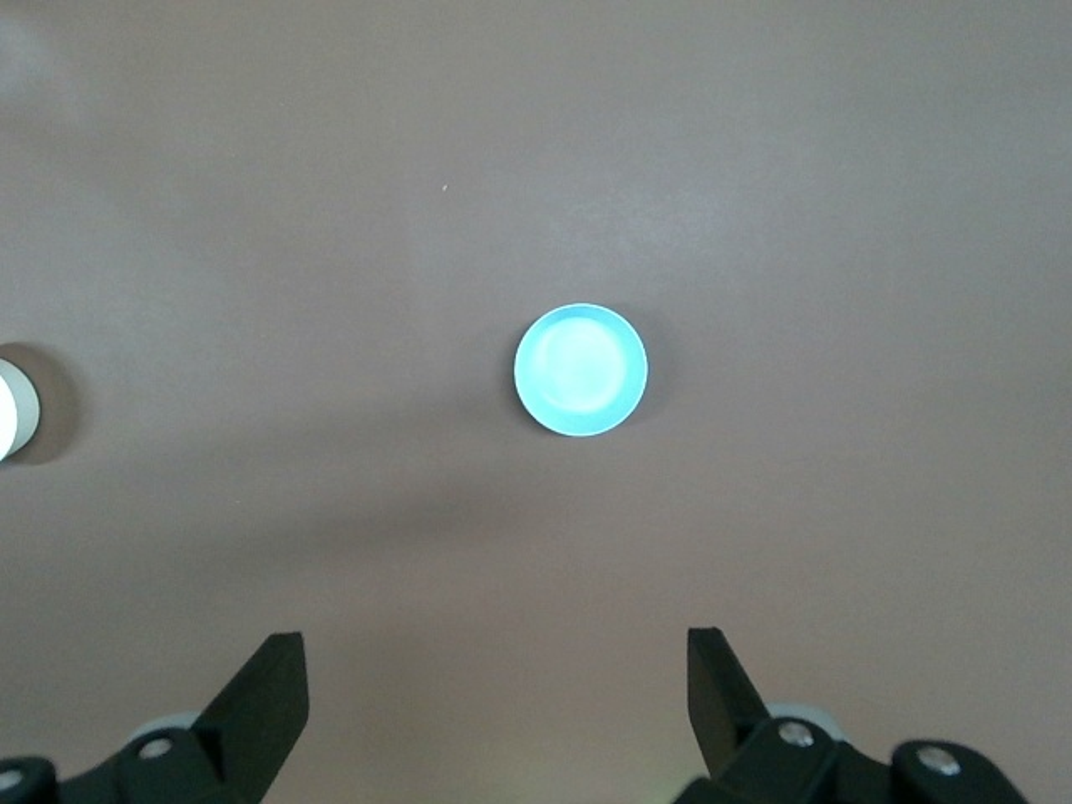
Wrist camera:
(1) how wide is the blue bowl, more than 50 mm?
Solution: yes
